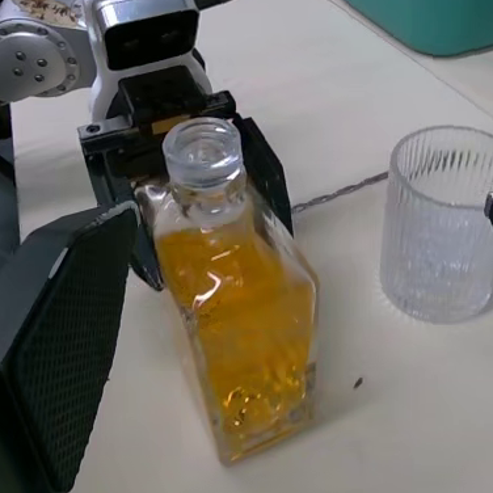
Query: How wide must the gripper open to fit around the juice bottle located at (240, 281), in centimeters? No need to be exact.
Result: The juice bottle located at (240, 281) has a width of 5 centimeters.
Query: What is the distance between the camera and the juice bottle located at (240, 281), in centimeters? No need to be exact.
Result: The distance between the lens and the juice bottle located at (240, 281) is 18 centimeters.
